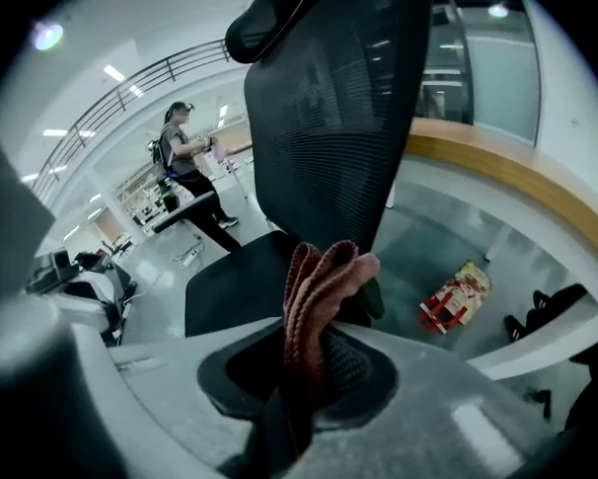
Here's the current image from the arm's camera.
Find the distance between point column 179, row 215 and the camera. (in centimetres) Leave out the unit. 40
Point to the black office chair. column 330, row 119
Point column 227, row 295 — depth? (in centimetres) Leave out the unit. 41
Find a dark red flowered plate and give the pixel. Can't see any dark red flowered plate
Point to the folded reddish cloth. column 318, row 281
